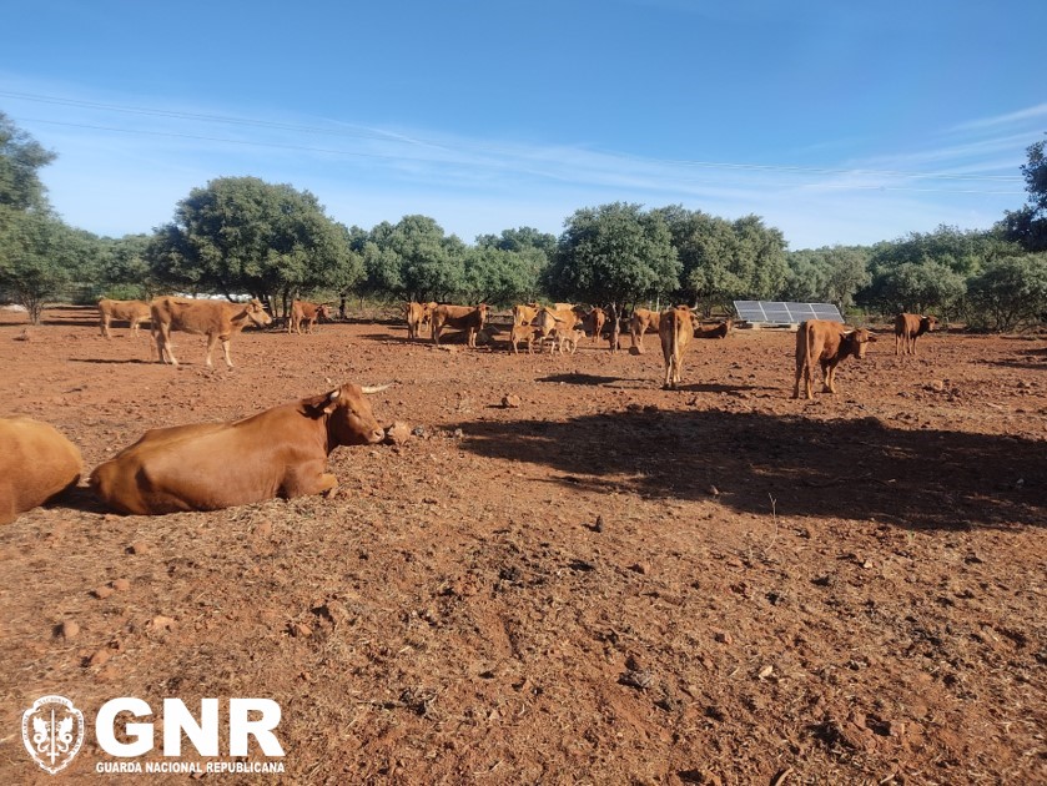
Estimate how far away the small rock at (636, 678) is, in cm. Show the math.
Edge pixels: (619, 676), (654, 683)
Actual size ≈ 22.1 cm
Size in the image = √((654 − 619)² + (683 − 676)²) = 36 px
Focal length ≈ 620 px
Distance from the camera = focal length × actual size / size in the image = 620 × 22.1 / 36 = 380.6 cm
